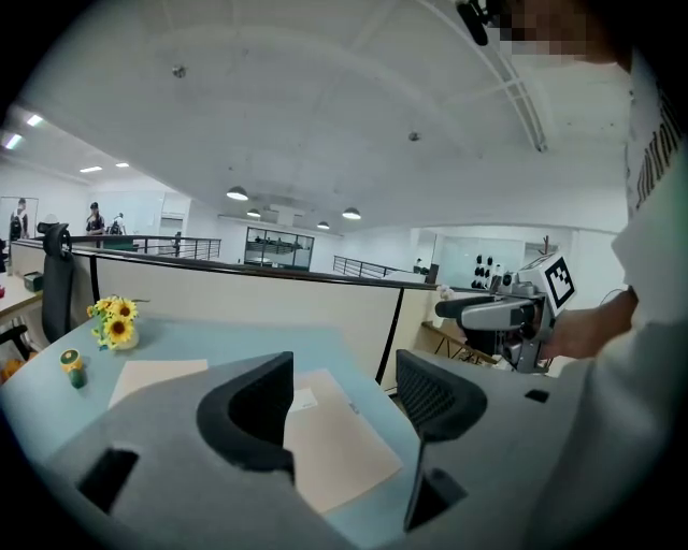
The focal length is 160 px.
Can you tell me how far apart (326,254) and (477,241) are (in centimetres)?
626.3

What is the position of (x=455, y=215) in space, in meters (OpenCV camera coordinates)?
(2.299, -1.159, 2.813)

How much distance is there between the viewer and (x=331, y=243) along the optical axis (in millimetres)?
7925

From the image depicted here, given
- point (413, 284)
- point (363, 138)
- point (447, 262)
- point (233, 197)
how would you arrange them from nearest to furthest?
1. point (413, 284)
2. point (363, 138)
3. point (233, 197)
4. point (447, 262)

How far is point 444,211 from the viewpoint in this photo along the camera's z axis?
303.0 centimetres

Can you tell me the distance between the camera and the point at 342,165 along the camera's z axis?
3.907 m

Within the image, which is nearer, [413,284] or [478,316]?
[478,316]

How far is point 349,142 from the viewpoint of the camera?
9.713ft

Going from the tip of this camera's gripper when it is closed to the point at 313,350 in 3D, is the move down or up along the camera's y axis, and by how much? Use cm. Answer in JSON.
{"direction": "down", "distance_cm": 26.8}

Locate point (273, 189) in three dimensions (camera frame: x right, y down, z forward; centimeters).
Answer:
(-268.8, -320.5, 559.3)

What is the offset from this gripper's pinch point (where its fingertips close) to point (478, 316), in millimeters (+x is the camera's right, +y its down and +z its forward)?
(141, -4, 33)

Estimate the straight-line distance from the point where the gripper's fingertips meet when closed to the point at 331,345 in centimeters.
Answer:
63.6

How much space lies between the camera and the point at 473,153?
222.3 centimetres

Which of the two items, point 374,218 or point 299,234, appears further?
point 299,234

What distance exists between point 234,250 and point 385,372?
8.195 metres

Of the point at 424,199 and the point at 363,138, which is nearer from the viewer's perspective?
the point at 363,138

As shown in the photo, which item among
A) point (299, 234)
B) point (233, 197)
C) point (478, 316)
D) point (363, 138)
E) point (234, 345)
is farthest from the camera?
point (299, 234)

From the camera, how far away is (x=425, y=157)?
292.7cm

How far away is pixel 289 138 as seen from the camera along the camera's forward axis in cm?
289.6

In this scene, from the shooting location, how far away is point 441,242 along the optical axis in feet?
15.969

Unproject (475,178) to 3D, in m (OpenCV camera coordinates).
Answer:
(2.554, -1.795, 2.322)

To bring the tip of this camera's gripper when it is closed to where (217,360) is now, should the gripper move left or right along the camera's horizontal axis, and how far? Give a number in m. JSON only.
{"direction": "left", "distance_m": 0.418}

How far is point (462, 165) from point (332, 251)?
20.865 feet

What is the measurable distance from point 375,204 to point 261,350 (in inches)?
223.02

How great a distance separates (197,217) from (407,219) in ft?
22.397

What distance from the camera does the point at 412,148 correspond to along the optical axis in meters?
2.778

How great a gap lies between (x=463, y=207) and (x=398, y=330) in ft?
9.949
